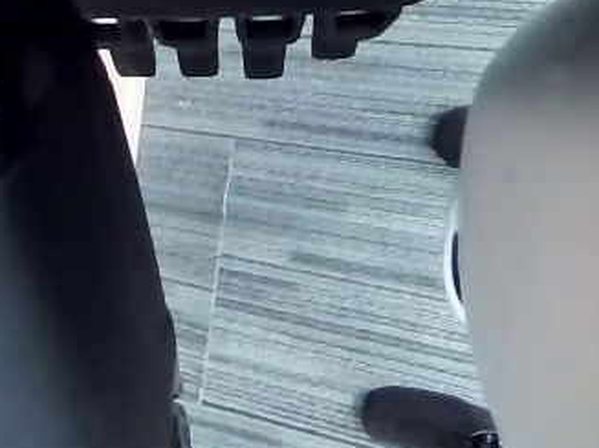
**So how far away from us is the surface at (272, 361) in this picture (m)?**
0.649 m

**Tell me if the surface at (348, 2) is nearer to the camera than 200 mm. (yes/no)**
yes

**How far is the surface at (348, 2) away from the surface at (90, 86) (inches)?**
1.5 in

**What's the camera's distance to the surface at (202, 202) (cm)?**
62.6 cm

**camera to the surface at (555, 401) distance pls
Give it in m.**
0.094 m

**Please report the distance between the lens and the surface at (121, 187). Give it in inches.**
2.8 in

